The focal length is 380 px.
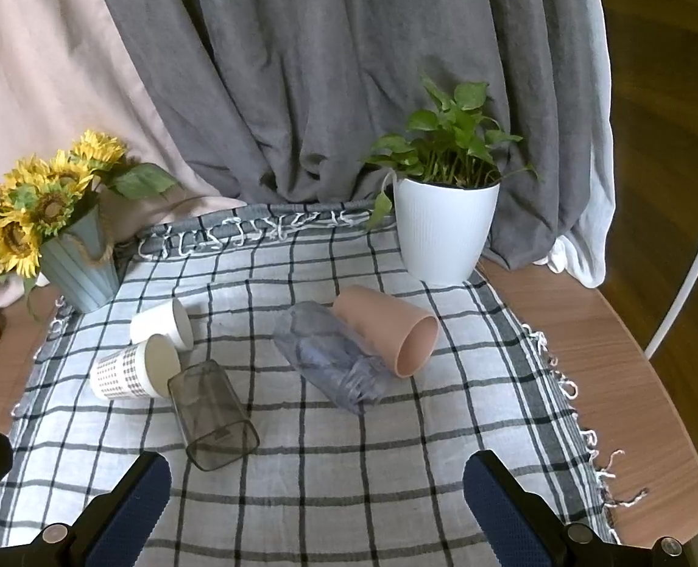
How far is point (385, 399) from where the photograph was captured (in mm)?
369

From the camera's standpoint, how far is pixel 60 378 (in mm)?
395

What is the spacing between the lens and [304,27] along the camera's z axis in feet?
1.315

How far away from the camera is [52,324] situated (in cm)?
48.6

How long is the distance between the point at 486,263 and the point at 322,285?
259mm

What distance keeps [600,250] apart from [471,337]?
0.274 meters

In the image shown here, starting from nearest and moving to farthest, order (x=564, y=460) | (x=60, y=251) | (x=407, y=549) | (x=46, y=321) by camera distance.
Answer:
(x=407, y=549)
(x=564, y=460)
(x=60, y=251)
(x=46, y=321)

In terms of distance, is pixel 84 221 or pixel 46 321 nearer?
pixel 84 221

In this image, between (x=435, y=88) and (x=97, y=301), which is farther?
(x=97, y=301)

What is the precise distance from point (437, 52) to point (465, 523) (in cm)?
54.3

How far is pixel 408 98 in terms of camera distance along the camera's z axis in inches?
20.55

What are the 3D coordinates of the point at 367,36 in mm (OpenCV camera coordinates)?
(36, -376, 478)

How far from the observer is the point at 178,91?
457mm

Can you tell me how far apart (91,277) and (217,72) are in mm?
361

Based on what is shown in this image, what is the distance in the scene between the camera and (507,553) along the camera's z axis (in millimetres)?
69

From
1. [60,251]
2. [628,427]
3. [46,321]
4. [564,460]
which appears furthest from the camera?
[46,321]

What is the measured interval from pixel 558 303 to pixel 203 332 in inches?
19.55

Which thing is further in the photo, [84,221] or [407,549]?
[84,221]

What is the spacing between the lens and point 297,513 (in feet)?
0.898

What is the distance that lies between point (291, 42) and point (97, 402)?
0.555 m

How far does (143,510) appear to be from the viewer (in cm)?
7.4

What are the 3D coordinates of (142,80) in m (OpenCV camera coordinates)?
(-0.328, -0.360, 0.494)

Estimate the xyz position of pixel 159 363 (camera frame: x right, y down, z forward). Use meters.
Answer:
(-0.199, 0.079, 0.352)
